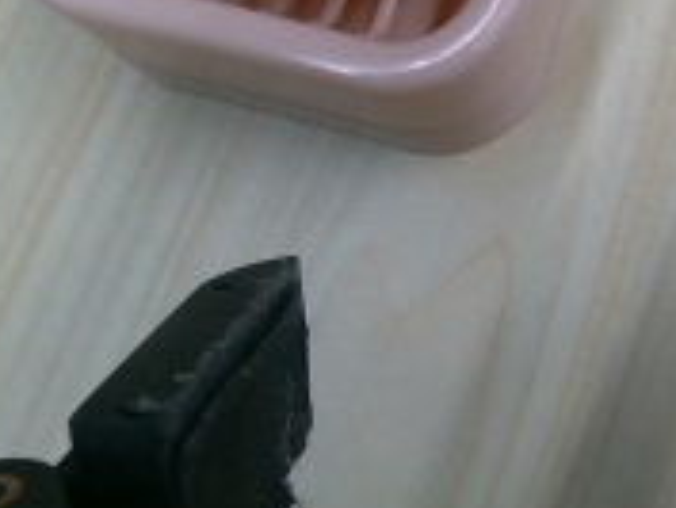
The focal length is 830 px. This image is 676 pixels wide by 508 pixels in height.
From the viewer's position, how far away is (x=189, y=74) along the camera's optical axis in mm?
150

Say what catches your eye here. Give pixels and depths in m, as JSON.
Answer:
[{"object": "soap dish", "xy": [338, 47], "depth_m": 0.123}]

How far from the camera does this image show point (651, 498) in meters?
0.133

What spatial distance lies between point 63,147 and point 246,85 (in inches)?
1.78

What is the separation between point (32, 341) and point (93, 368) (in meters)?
0.013

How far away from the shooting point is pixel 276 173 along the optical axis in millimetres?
158

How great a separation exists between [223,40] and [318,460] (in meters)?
0.073

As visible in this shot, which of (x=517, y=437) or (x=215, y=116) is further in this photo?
(x=215, y=116)

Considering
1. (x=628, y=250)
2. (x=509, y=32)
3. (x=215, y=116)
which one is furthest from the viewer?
(x=215, y=116)

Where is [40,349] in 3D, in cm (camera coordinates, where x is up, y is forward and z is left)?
(-1.8, 16.8, 5.4)

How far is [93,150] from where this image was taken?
16.9 cm

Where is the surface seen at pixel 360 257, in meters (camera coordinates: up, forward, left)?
(-0.001, 0.152, -0.005)

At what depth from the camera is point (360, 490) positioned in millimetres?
148

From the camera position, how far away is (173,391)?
0.238 feet

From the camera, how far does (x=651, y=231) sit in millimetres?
138

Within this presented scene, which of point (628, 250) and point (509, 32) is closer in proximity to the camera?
point (509, 32)

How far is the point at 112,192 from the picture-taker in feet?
0.548
